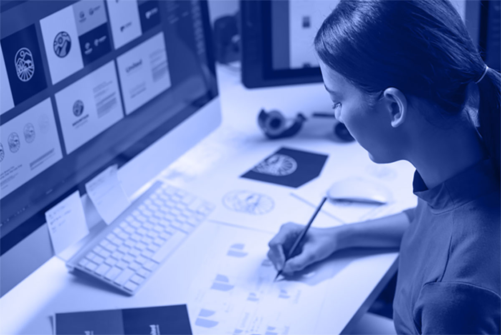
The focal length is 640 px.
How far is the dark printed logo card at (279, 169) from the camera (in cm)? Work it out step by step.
Edges: (241, 177), (327, 155)
Physical size ≈ 19.4 cm
Size in the image = √((327 - 241)² + (177 - 155)²) = 89 px
Depth = focal length × physical size / size in the image = 640 × 19.4 / 89 = 139.5 cm
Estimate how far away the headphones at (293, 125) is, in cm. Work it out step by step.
Edges: (258, 124), (346, 128)
Physical size ≈ 21.0 cm
Size in the image = √((346 - 258)² + (128 - 124)²) = 88 px
Depth = focal length × physical size / size in the image = 640 × 21.0 / 88 = 152.7 cm
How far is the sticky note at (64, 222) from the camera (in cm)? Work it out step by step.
Edges: (77, 190), (55, 254)
Physical size ≈ 11.0 cm
Size in the image = √((77 - 55)² + (254 - 190)²) = 68 px
Depth = focal length × physical size / size in the image = 640 × 11.0 / 68 = 103.5 cm
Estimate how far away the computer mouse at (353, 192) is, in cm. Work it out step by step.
Edges: (329, 187), (389, 192)
Physical size ≈ 12.0 cm
Size in the image = √((389 - 329)² + (192 - 187)²) = 60 px
Depth = focal length × physical size / size in the image = 640 × 12.0 / 60 = 128.0 cm
